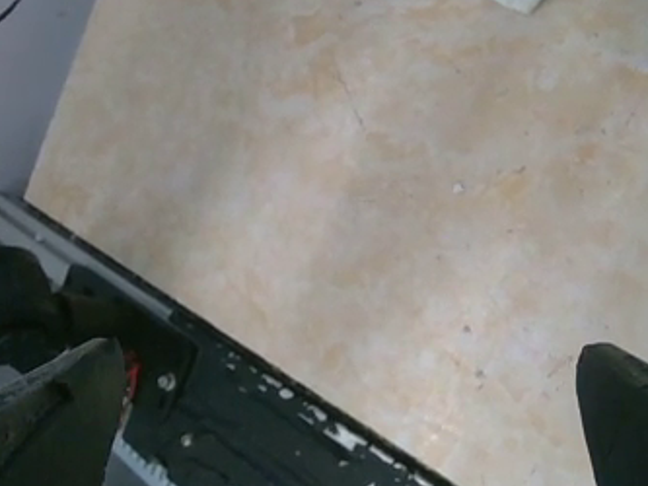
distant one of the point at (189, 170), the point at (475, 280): point at (189, 170)
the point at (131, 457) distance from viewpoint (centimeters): 63.4
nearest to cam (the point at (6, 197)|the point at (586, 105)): point at (586, 105)
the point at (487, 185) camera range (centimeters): 47.1
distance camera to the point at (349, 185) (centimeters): 54.3
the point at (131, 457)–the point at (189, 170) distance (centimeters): 24.5
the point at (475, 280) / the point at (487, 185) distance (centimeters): 6.0
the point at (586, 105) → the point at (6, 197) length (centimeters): 66.1
